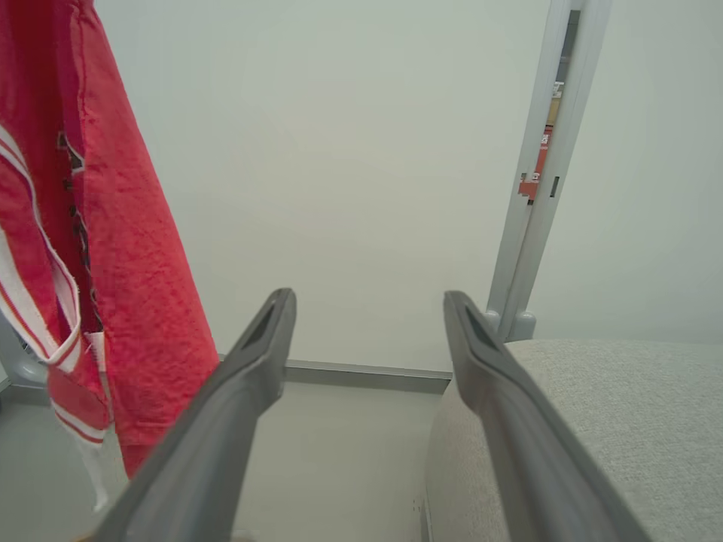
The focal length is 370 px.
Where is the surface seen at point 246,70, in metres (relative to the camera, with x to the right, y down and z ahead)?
(-0.185, -0.322, 0.606)

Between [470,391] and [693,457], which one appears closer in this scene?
[470,391]

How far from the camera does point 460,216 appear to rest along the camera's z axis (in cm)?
67.5

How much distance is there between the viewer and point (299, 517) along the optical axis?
0.571 m

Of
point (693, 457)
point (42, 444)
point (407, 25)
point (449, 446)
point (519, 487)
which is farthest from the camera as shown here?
point (42, 444)

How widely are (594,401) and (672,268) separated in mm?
513

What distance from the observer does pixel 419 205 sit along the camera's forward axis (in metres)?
0.672

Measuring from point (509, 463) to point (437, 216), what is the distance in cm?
63.9

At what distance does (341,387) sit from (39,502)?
0.598 meters

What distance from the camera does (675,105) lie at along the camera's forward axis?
0.577 meters

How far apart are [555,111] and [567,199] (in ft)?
0.479

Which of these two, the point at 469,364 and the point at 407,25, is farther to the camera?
the point at 407,25

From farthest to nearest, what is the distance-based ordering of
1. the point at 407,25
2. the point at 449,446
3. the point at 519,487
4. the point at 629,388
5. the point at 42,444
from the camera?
the point at 42,444 → the point at 407,25 → the point at 449,446 → the point at 629,388 → the point at 519,487

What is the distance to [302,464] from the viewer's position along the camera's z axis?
666mm

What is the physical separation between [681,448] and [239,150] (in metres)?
0.702

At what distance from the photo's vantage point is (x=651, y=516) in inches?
9.03

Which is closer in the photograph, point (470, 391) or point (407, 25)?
point (470, 391)

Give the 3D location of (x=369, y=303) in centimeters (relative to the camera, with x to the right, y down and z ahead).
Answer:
(1.6, 6.7, 75.3)

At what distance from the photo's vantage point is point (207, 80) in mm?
615

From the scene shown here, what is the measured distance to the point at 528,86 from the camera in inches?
23.29

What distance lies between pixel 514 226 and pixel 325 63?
0.422 metres

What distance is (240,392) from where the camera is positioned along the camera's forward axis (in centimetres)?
7.3

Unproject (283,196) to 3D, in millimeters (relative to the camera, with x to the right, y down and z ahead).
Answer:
(-143, -137, 682)
